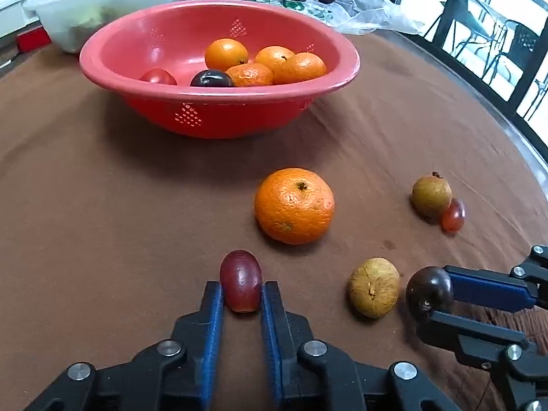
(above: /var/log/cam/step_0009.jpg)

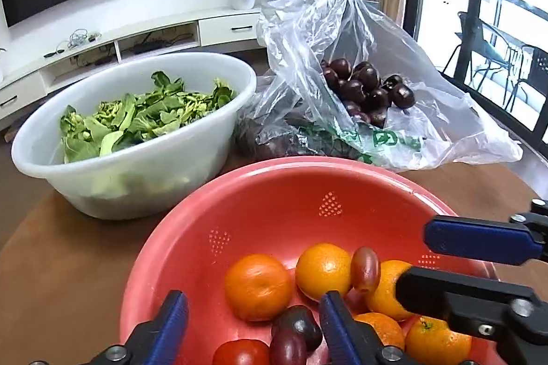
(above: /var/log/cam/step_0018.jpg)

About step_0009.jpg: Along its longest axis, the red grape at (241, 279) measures 1 inch.
